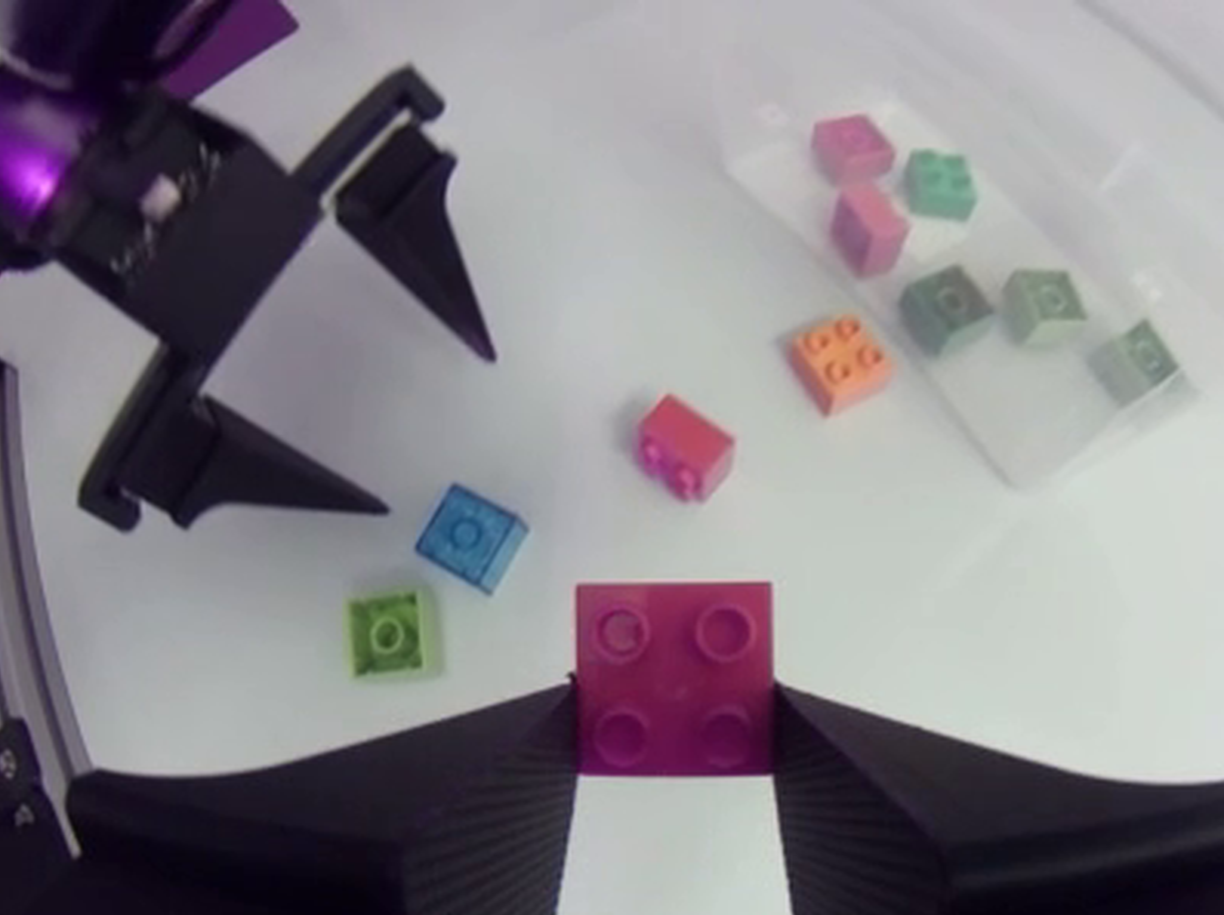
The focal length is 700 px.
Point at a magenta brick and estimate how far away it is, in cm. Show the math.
Pixel: (673, 679)
Edge pixels: (575, 679), (772, 679)
Apparent span = 772 - 575 = 197 px
Physical span ≈ 2.9 cm
Depth = focal length × physical span / apparent span = 700 × 2.9 / 197 = 10.3 cm
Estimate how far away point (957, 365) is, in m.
0.295
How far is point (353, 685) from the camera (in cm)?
25.9
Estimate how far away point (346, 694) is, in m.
0.258
